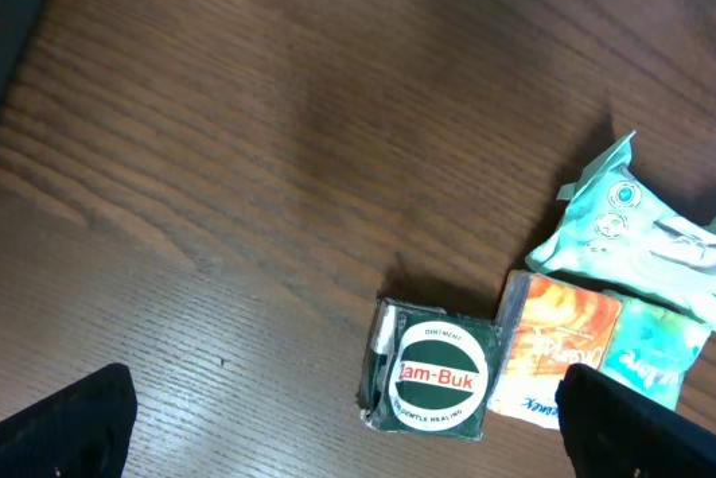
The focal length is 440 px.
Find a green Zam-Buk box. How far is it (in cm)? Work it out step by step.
Pixel: (434, 362)
Edges: (365, 361), (494, 385)
Size in pixels = √((494 - 365)² + (385 - 361)²) = 131 px
Real size ≈ 6.6 cm
Distance from the camera = focal length × real size / size in pixels = 440 × 6.6 / 131 = 22.2 cm
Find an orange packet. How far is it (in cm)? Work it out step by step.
Pixel: (561, 338)
Edges: (525, 418), (567, 285)
Size in pixels = √((567 - 525)² + (418 - 285)²) = 139 px
Real size ≈ 7.1 cm
Distance from the camera = focal length × real size / size in pixels = 440 × 7.1 / 139 = 22.5 cm
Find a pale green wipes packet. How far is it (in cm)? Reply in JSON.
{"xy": [625, 243], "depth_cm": 21.2}
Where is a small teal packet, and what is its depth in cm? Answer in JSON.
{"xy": [657, 337], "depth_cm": 21.9}
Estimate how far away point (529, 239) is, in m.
0.25
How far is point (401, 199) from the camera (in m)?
0.24
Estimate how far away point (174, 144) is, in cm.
22.8
